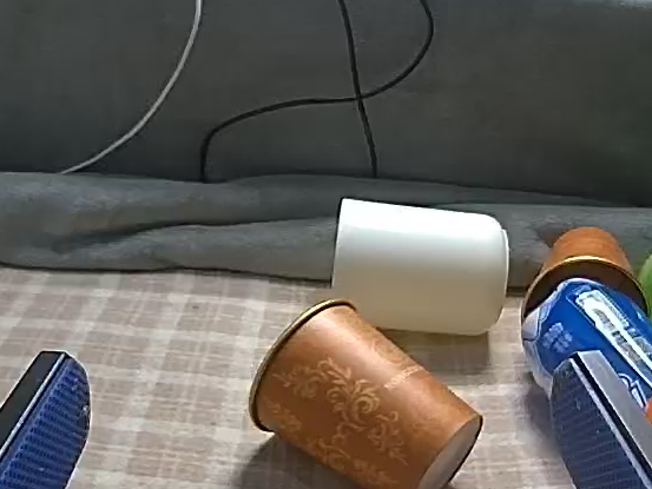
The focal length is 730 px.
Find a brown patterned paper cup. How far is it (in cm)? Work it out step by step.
Location: (337, 391)
Edge pixels: (320, 461), (408, 357)
Span in pixels = √((408 - 320)² + (461 - 357)²) = 136 px
Real span ≈ 5.9 cm
Depth = focal length × real span / span in pixels = 730 × 5.9 / 136 = 31.7 cm
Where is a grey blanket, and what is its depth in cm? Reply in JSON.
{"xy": [272, 226], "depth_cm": 47.1}
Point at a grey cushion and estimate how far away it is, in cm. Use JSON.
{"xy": [632, 93], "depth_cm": 47.2}
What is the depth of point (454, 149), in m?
0.491
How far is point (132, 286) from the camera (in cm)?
44.7
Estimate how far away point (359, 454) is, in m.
0.281
